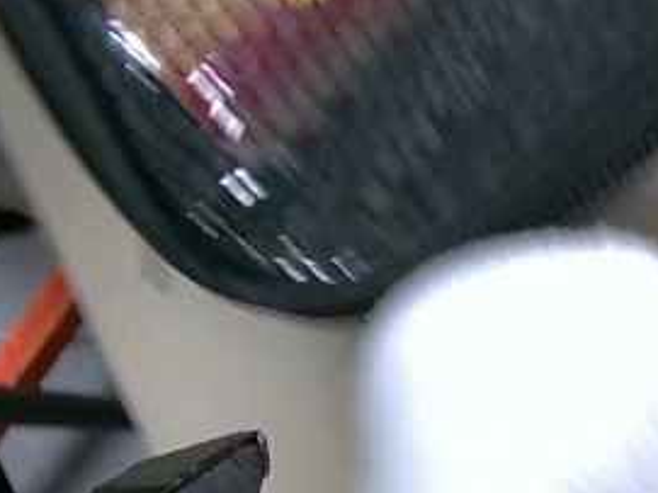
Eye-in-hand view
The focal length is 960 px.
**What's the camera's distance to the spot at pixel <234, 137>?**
5.7 inches

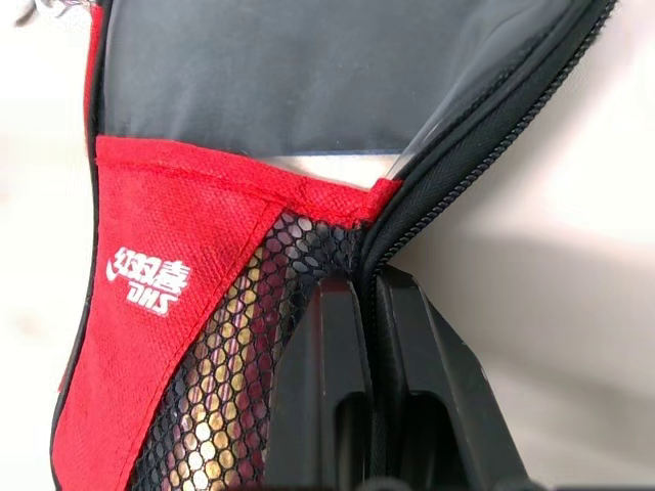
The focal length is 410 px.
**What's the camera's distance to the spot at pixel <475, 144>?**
3.1 inches

